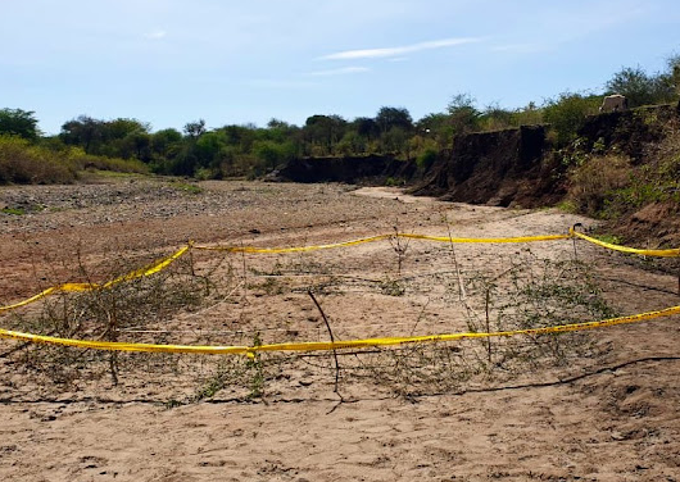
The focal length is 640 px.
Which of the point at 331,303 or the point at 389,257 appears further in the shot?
the point at 389,257

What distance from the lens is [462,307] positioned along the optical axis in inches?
299

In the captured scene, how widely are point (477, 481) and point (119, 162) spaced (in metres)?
57.7

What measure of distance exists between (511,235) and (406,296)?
639 cm

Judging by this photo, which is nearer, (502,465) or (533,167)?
(502,465)

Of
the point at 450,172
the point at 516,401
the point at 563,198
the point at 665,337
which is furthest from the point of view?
the point at 450,172

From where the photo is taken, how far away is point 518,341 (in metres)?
6.10

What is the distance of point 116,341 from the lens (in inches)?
255

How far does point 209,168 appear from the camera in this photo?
60.1m

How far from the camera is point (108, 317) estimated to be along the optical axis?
6.59m

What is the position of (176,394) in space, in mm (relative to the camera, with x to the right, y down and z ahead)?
(-1338, 1257, 5269)

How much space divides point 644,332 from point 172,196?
2585 cm

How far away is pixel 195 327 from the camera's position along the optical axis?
7.10m

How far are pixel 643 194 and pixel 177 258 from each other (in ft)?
27.8

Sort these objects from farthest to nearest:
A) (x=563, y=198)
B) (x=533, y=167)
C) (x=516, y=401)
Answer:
(x=533, y=167), (x=563, y=198), (x=516, y=401)

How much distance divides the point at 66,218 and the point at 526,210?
14387 millimetres

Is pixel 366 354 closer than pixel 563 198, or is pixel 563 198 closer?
pixel 366 354

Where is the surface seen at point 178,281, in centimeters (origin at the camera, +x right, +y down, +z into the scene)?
(-235, 59, 938)

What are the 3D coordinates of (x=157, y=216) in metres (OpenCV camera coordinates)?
(-5.92, -0.81, 20.86)

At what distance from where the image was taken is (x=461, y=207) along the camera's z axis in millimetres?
24445

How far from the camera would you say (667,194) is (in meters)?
10.7

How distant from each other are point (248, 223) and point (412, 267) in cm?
928

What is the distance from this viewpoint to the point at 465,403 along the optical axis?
484cm
